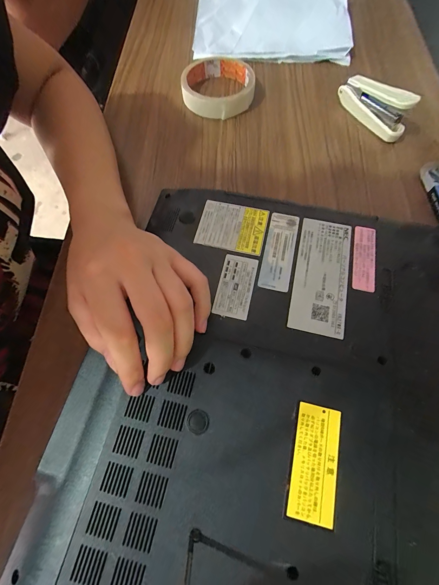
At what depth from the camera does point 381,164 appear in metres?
0.29

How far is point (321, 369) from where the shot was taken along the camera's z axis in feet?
0.57

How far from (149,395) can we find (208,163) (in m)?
0.25

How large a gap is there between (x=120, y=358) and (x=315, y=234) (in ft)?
0.56

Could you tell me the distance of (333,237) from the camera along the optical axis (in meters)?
0.21

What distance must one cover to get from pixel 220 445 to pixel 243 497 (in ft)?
0.10

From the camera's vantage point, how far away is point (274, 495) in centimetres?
15.0

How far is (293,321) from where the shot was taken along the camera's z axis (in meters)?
0.19

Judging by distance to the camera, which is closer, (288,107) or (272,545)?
(272,545)

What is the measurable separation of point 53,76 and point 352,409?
0.40 meters

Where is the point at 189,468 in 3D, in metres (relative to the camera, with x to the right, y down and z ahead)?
(-0.018, 0.105, 0.156)

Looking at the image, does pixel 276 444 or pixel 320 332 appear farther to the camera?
pixel 320 332

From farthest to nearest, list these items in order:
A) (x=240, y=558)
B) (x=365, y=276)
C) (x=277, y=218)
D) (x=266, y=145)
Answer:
(x=266, y=145) > (x=277, y=218) > (x=365, y=276) > (x=240, y=558)

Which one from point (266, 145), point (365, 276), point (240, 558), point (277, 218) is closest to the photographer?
point (240, 558)

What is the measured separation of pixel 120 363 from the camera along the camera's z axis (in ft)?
0.49

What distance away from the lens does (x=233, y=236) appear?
8.46 inches

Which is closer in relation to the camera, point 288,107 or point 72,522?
point 72,522

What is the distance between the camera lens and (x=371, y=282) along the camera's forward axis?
19.7 centimetres

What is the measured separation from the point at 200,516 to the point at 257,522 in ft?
0.11

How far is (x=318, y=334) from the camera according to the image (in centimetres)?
18.4

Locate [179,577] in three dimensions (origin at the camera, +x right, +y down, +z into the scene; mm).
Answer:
(-21, 150, 138)

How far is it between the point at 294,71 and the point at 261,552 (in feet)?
1.64

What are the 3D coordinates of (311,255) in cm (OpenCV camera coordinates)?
(7.3, -3.0, 20.7)
